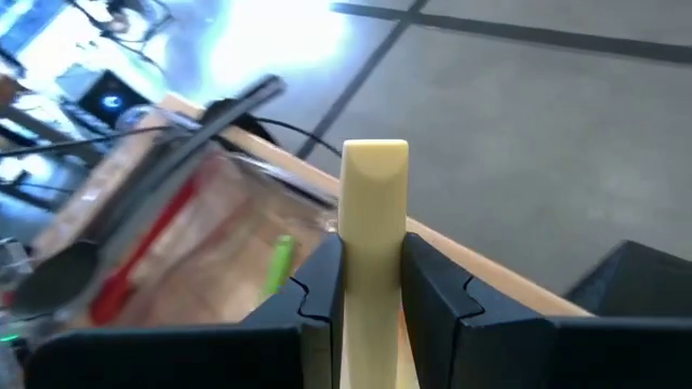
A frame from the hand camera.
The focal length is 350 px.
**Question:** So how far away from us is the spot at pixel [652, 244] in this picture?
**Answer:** 36.1 inches.

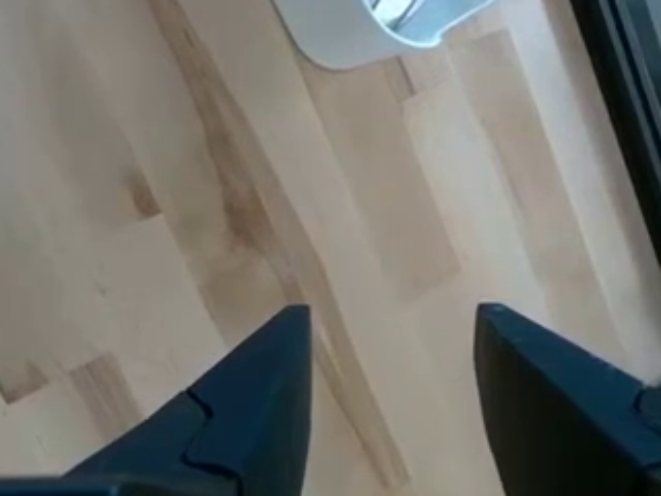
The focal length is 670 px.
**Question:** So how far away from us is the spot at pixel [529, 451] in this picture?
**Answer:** 3.4 inches.

